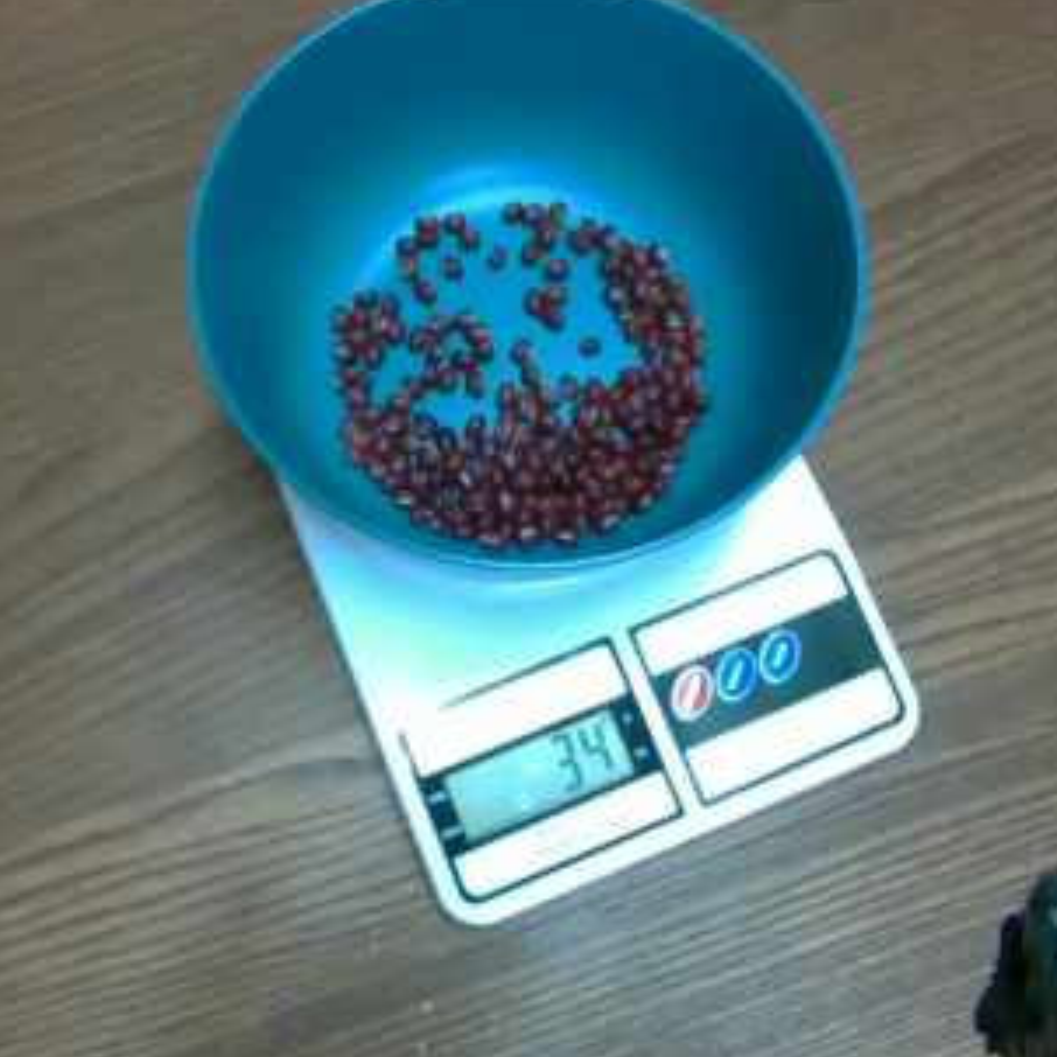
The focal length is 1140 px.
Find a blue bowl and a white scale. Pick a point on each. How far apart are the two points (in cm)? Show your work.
Blue bowl: at (540, 85), depth ~ 33.0 cm
White scale: at (610, 705), depth ~ 33.1 cm
Gap in the image plane ~ 18.1 cm
Depth gap = 33.1 - 33.0 = 0.1 cm
Distance = sqrt(gap in the image plane**2 + depth gap**2) = sqrt(18.1**2 + 0.1**2) = 18.1 cm
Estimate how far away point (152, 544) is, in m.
0.365
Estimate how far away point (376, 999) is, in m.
0.326
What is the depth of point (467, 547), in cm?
31.9
